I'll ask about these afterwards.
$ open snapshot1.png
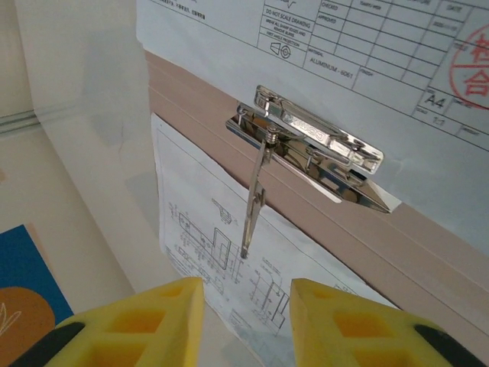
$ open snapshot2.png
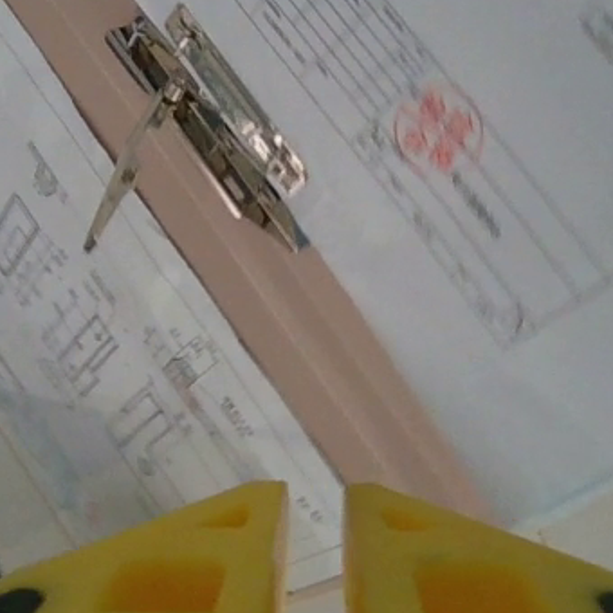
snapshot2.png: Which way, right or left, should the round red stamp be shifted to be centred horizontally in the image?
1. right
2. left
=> 2. left
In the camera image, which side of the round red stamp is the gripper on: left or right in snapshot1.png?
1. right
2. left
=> 2. left
